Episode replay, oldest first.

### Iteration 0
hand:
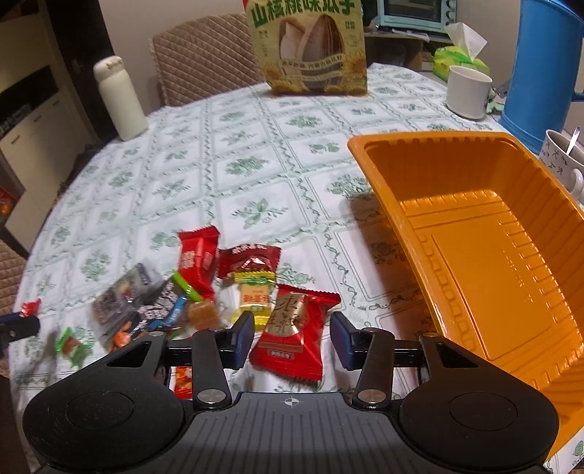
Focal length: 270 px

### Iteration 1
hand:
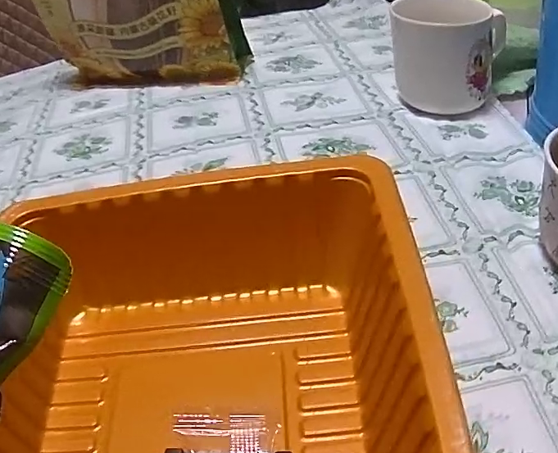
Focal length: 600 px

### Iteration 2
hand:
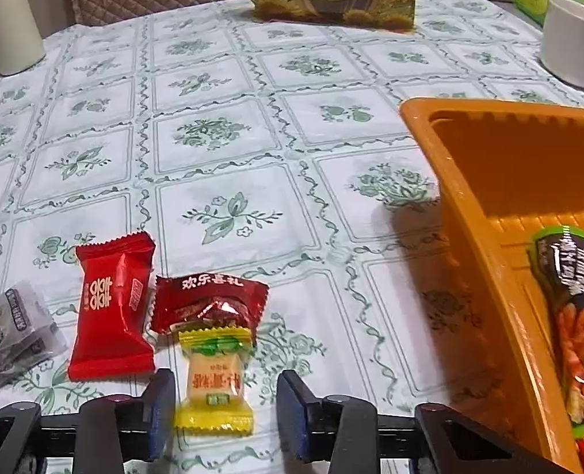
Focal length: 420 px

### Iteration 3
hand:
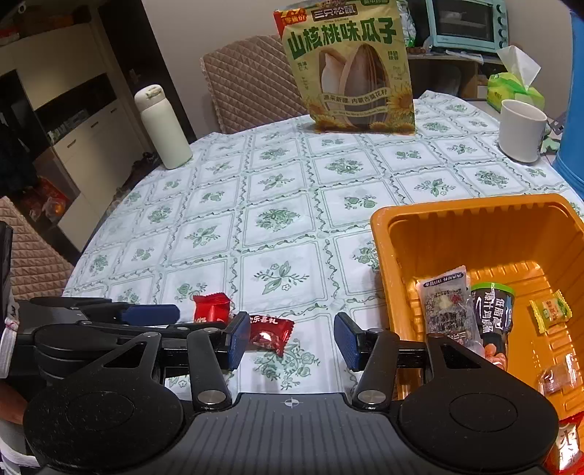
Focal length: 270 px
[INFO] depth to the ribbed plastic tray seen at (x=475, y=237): 20 cm
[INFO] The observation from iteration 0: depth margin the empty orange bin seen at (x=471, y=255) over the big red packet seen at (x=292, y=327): 5 cm
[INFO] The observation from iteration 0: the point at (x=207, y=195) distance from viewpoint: 30 cm
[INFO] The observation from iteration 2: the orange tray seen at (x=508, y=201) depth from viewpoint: 23 cm
